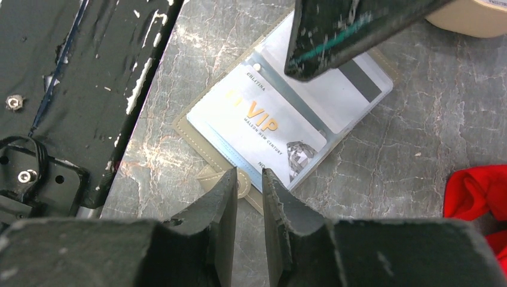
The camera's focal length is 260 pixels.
Input: With 100 millimeters more along my pointing direction, would I still be short of the pale credit card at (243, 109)? True or false?
Output: False.
Input: what sideways move puts the gripper in line with the pale credit card?
Output: Left 5 millimeters.
